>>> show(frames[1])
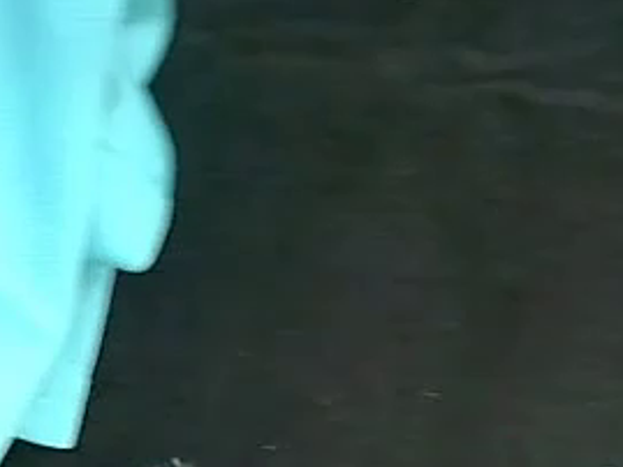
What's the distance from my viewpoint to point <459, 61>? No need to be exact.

Around 231 mm

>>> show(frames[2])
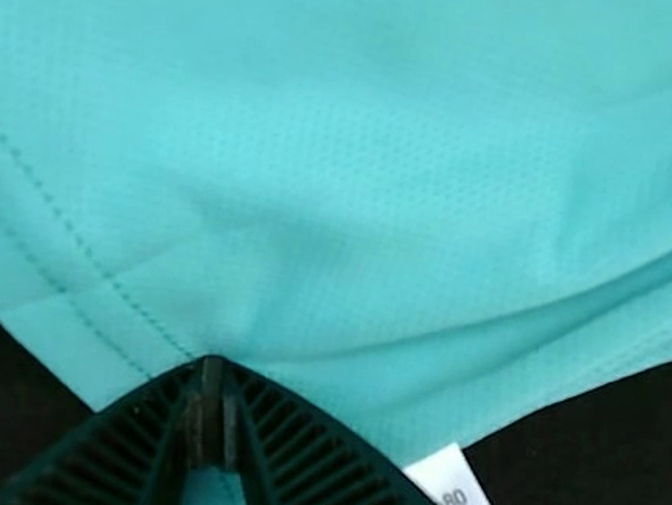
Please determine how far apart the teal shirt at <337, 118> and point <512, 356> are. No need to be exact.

Around 59 mm

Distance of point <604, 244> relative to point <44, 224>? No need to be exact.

Around 100 mm

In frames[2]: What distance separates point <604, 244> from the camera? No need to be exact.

Around 133 mm

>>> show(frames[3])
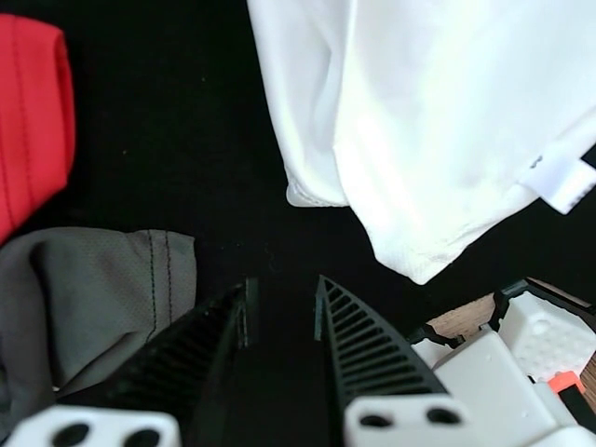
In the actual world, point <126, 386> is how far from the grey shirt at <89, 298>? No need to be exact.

Around 116 mm

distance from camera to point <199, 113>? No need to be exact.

Around 167 mm

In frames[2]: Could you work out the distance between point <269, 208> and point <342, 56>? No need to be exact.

Around 28 mm

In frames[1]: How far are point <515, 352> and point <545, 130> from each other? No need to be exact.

Around 51 mm

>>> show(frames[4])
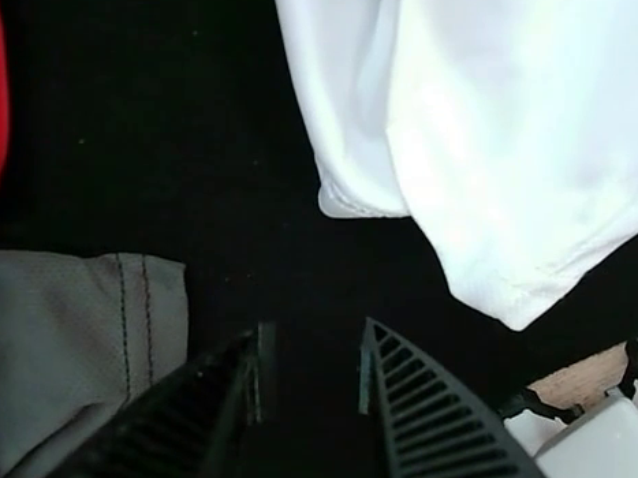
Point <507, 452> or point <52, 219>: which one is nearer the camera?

Point <507, 452>

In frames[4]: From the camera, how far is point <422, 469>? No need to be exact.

Around 86 mm

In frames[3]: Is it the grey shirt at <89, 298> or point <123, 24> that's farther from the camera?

The grey shirt at <89, 298>

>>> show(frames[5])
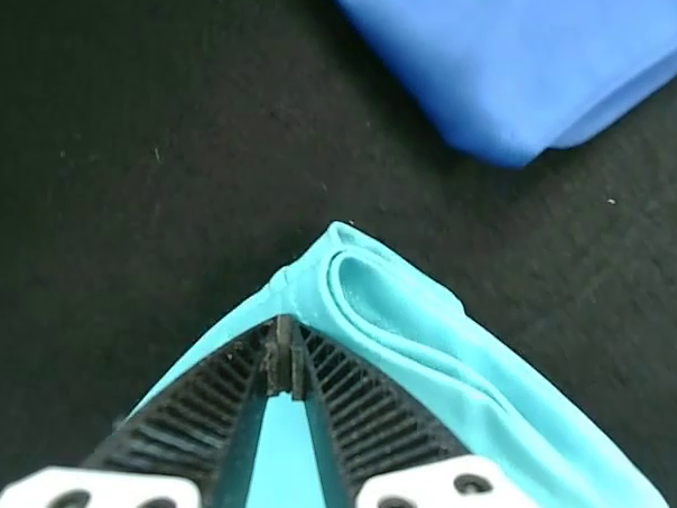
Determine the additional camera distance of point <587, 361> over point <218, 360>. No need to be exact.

Around 57 mm

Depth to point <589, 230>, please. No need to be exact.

Around 176 mm

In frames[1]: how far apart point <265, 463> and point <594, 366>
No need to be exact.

Around 80 mm

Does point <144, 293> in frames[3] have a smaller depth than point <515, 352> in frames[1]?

Yes

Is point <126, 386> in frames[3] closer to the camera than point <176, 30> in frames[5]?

Yes

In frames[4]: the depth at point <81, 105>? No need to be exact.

Around 173 mm

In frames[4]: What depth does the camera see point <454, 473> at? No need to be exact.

Around 85 mm

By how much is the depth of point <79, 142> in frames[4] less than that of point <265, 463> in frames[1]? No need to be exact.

67 mm

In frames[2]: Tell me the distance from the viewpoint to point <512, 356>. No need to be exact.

Around 141 mm

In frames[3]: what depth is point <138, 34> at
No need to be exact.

Around 153 mm

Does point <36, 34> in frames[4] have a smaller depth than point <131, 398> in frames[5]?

Yes

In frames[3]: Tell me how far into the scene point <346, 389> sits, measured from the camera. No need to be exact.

Around 84 mm

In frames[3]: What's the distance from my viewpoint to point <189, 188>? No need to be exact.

Around 182 mm

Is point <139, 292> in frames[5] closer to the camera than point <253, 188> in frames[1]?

Yes

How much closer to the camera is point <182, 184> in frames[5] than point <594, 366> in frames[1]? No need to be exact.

41 mm

